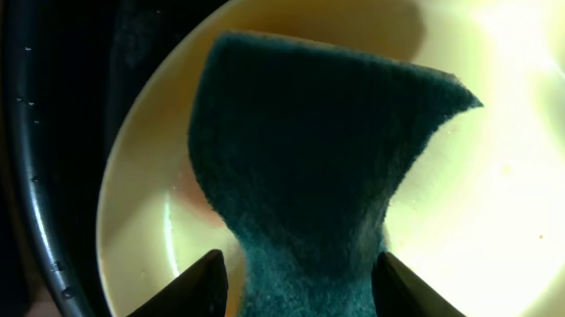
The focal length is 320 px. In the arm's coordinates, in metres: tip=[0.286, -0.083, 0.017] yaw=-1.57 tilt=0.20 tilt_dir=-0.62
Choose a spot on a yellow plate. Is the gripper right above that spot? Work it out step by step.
Yellow plate: pixel (514, 174)
Where the gripper would land: (290, 227)
Error right in the picture ≈ 0.086 m
Error up in the picture ≈ 0.019 m
Picture right, in the arm's axes = (cos(yaw), sin(yaw)) = (cos(-1.57), sin(-1.57)) = (0.001, -1.000)
Picture up, in the arm's axes = (-sin(yaw), cos(yaw)) = (1.000, 0.001)
Move = error right · picture right + error up · picture up = 0.086 · (0.001, -1.000) + 0.019 · (1.000, 0.001) = (0.019, -0.086) m
Goal = tip + move = (0.286, -0.083) + (0.019, -0.086) = (0.305, -0.169) m
Length of the move = √(0.019² + (-0.086)²) = 0.088 m
Lined up (within 0.02 m)? 0.088 ≥ 0.02, so no
